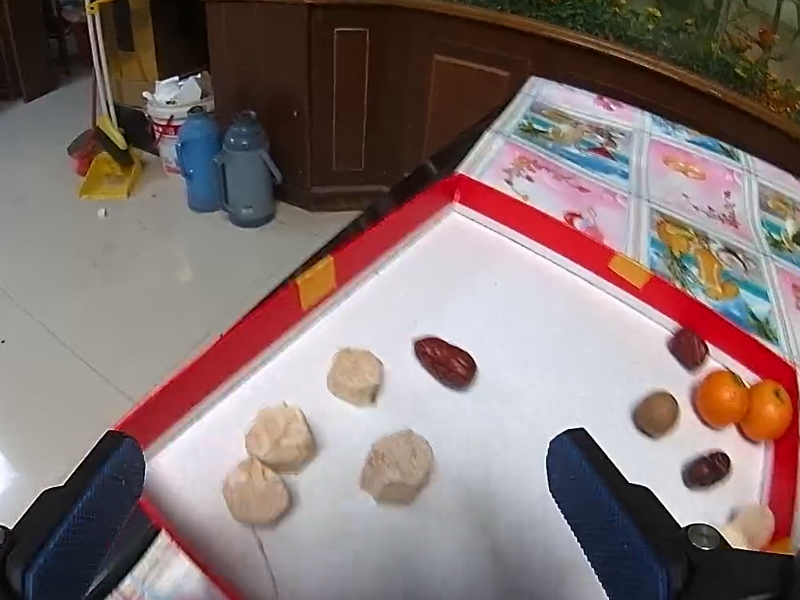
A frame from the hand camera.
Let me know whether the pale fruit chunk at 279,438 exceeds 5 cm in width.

No

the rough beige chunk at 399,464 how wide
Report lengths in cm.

I'd say 2.6 cm.

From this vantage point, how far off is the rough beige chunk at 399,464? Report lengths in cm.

18.8 cm or so.

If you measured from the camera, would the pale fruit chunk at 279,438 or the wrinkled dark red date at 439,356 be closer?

The pale fruit chunk.

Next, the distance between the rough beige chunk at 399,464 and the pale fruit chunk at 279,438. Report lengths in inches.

approx 1.9 in

